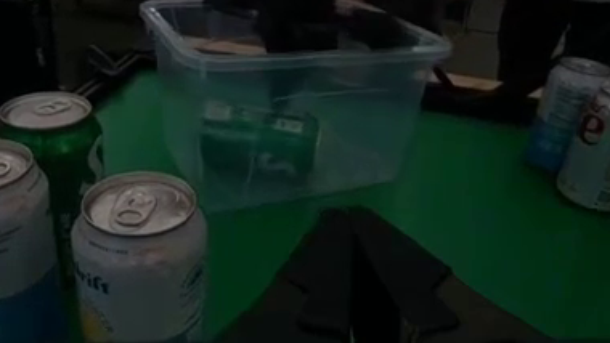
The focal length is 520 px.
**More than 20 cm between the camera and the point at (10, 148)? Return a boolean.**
true

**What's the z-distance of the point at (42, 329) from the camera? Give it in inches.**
about 11.6 in

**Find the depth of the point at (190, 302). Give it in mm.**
about 259 mm

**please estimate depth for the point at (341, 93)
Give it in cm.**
about 43.3 cm

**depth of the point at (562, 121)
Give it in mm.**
about 561 mm

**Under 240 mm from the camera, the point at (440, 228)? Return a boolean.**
false

